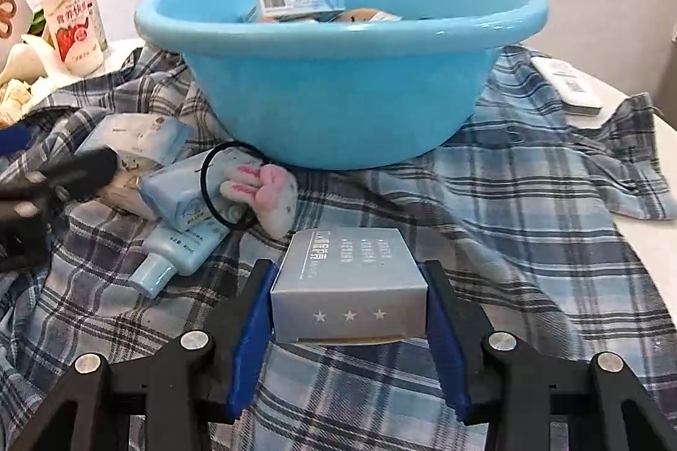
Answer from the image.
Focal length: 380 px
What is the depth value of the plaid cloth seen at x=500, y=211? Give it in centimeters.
~23.7 centimeters
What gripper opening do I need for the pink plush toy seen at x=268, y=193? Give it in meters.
~0.032 meters
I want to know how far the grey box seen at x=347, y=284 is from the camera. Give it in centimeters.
~10.6 centimeters
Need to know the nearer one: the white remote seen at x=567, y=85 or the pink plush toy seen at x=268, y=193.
The pink plush toy
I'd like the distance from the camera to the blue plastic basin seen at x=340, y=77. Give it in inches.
~7.0 inches
